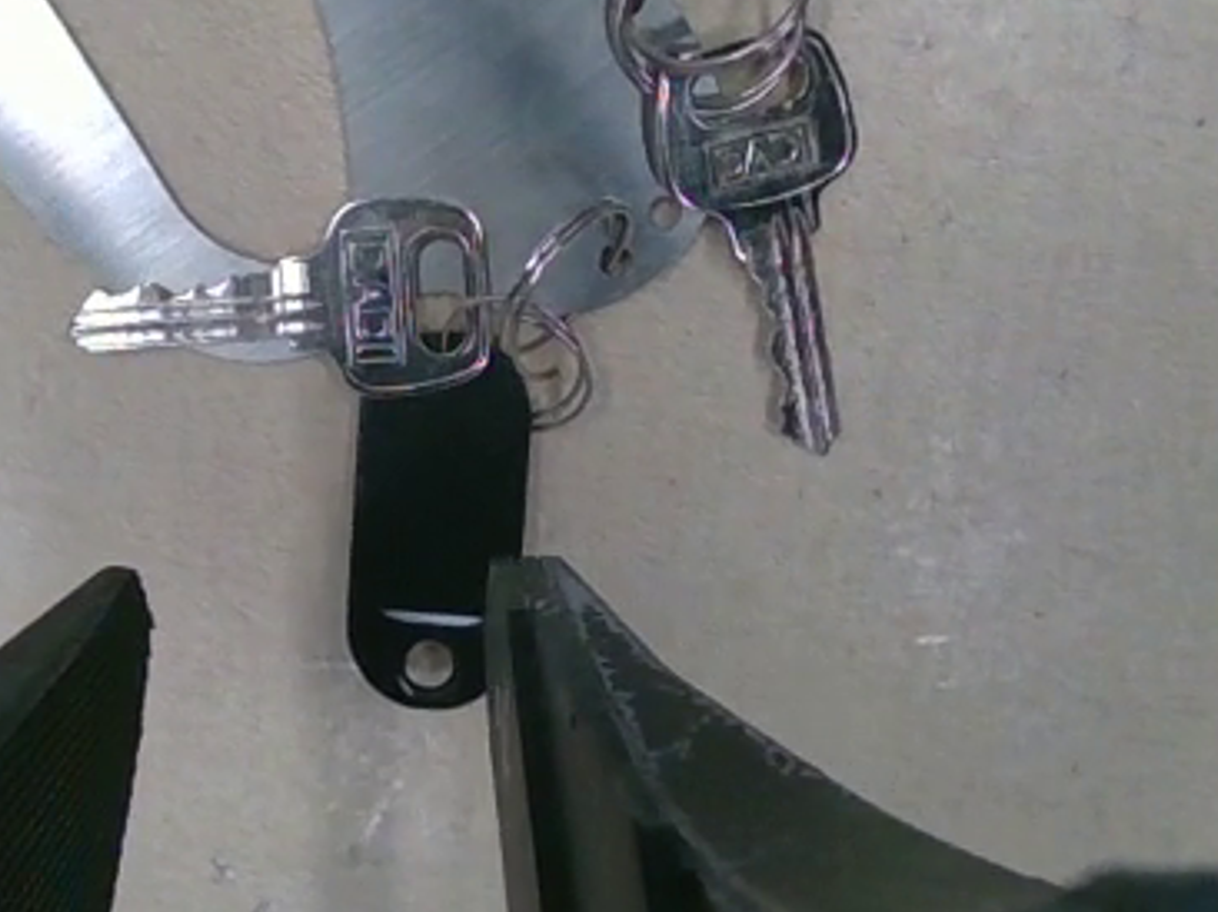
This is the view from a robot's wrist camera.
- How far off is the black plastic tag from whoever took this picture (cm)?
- 18.5 cm
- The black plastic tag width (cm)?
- 2.1 cm
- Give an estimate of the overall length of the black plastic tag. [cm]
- 4.2 cm
